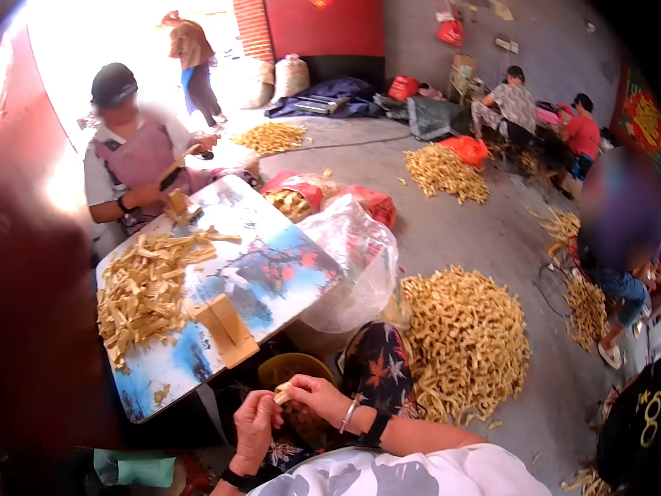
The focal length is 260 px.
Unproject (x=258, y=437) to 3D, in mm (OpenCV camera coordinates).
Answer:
(-103, 285, 296)

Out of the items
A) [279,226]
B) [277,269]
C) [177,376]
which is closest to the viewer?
[177,376]

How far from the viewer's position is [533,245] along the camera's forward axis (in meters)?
1.159

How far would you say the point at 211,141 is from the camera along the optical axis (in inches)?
27.45

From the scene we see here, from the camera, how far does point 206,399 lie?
2.561ft

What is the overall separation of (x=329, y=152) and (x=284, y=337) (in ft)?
4.106

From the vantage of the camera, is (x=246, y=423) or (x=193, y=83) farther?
(x=193, y=83)

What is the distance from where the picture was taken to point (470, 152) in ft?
4.675

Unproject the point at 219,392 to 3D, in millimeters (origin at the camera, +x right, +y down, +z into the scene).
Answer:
(-264, 346, 500)

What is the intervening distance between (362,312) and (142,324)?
517 millimetres

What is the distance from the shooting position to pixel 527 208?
1.343 metres

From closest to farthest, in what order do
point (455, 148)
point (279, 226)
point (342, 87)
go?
point (279, 226), point (455, 148), point (342, 87)

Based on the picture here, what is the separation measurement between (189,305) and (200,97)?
6.670 ft

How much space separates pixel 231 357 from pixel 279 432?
222mm

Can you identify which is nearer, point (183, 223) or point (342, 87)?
point (183, 223)

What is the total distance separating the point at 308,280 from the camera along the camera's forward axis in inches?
21.03

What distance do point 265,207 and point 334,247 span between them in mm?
227

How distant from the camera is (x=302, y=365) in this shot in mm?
732

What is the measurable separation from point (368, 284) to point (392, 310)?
194mm

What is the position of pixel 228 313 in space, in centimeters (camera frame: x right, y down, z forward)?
(-19.5, 12.4, 45.0)

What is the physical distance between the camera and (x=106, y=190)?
605 millimetres

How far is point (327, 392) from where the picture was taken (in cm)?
36.1

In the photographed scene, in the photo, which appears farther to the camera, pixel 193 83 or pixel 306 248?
pixel 193 83
